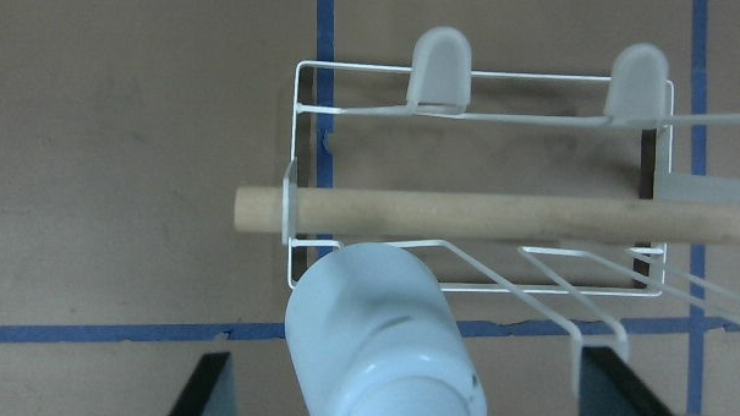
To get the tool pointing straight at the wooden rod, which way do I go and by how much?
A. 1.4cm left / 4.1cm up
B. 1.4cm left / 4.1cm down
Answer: A. 1.4cm left / 4.1cm up
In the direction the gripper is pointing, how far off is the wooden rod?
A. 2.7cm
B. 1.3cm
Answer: B. 1.3cm
